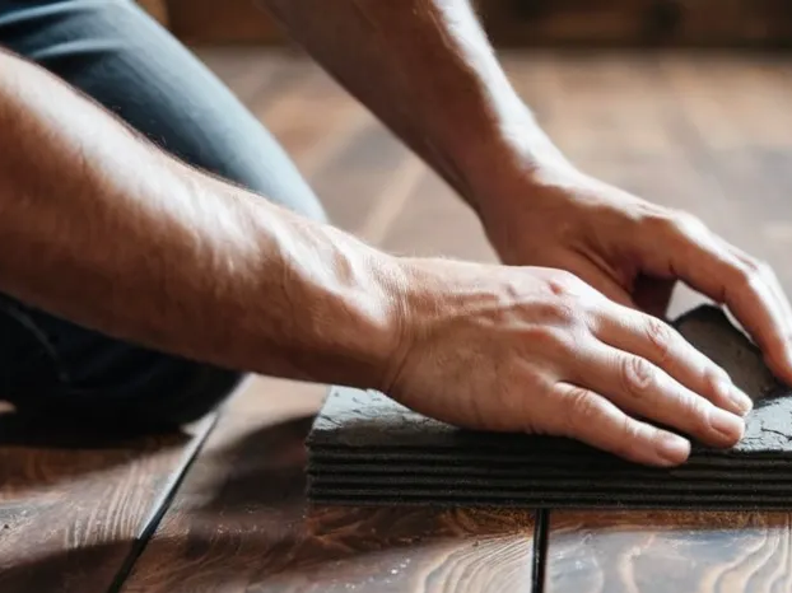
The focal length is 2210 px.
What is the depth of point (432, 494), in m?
1.138
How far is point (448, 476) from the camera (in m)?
1.133
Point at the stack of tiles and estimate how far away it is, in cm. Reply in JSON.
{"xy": [590, 477], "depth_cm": 111.8}
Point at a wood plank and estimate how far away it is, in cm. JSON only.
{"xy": [315, 564], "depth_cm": 107.6}
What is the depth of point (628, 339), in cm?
109.5
